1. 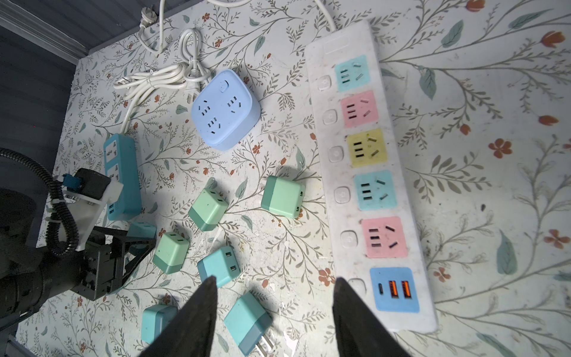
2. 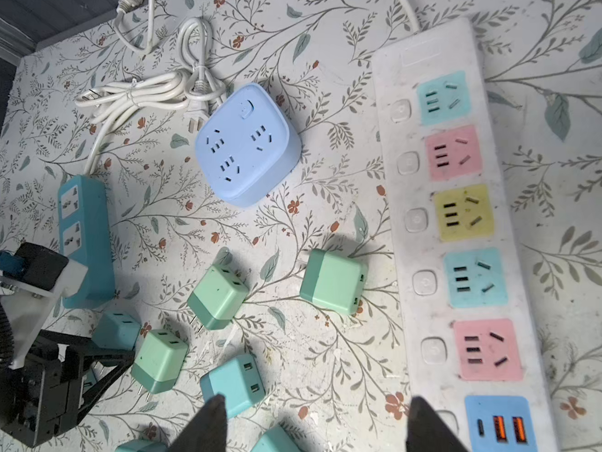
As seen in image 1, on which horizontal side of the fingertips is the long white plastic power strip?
right
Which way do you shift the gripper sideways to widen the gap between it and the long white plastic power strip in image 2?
left
